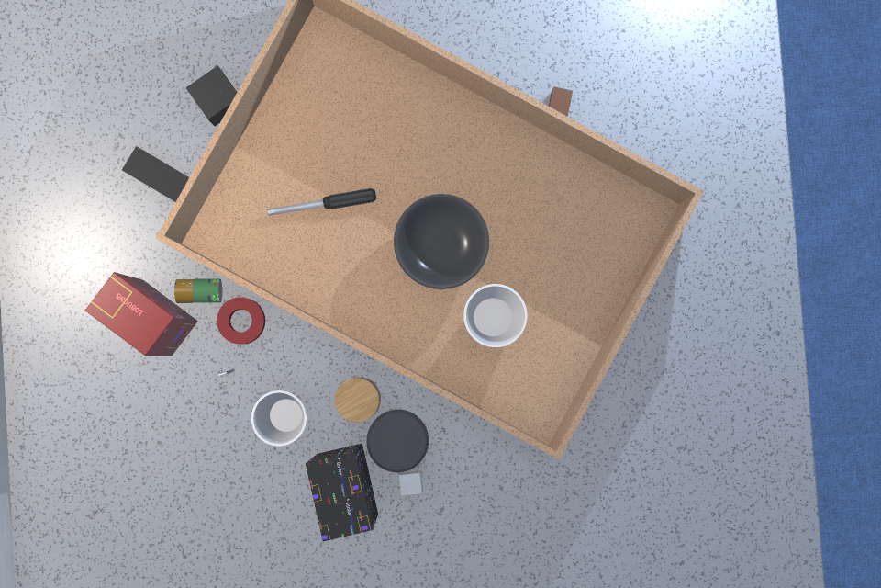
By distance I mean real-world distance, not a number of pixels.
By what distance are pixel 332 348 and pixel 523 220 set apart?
1.054 feet

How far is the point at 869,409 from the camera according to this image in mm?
2652

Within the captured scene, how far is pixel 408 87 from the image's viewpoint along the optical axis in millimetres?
1834

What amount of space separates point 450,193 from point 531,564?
52.7cm

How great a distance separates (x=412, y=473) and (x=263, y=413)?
0.716ft

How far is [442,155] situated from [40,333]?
61.3 centimetres

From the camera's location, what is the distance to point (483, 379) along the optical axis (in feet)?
5.952

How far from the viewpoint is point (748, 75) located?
6.039 ft

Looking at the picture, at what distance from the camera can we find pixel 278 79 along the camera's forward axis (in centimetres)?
183.3

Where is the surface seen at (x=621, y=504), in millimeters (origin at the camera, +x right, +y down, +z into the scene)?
(251, 292, 1810)

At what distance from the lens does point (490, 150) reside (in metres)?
1.830

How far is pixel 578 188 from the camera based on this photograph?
1.828 metres

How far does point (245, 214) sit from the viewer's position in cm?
182.3

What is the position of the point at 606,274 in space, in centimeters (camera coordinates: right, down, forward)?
(23.1, -2.8, 182.3)
